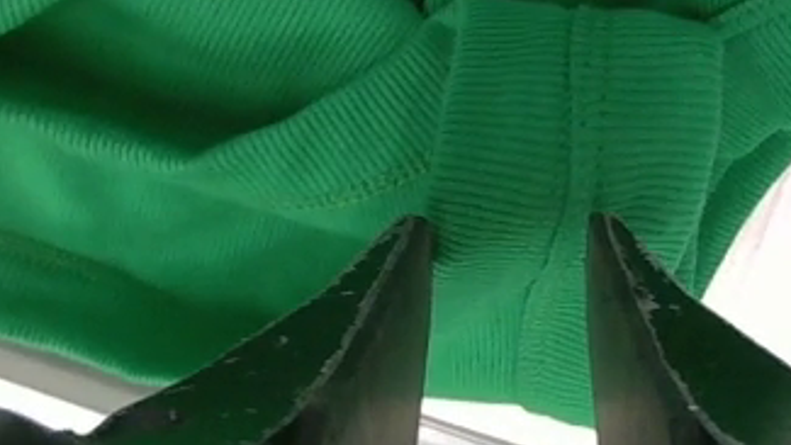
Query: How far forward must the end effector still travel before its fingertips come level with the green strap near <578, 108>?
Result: 1.4 cm
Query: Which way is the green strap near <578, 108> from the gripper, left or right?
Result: right
